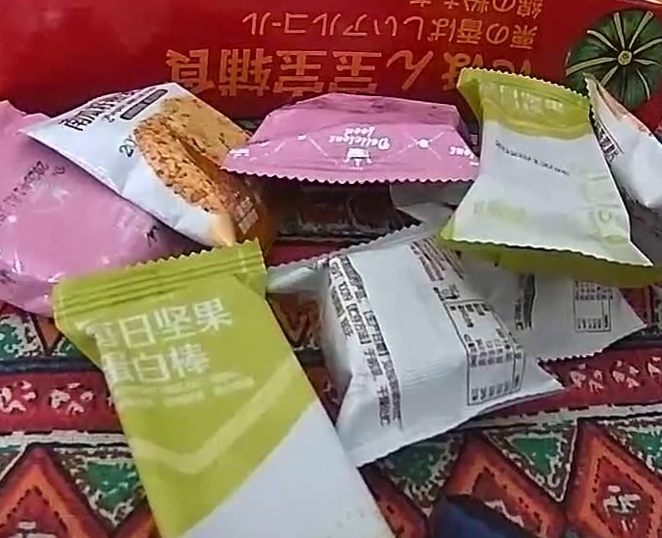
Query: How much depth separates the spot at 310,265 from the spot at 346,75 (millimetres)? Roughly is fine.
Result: approx. 96 millimeters
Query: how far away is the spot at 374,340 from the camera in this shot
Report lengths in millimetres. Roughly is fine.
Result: approx. 160 millimeters
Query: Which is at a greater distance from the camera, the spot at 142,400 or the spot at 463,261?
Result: the spot at 463,261
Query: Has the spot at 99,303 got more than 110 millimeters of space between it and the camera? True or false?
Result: true
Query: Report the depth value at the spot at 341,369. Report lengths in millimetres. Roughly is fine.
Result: approx. 162 millimeters
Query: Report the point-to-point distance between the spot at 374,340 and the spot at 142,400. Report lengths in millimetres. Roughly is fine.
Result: approx. 53 millimeters
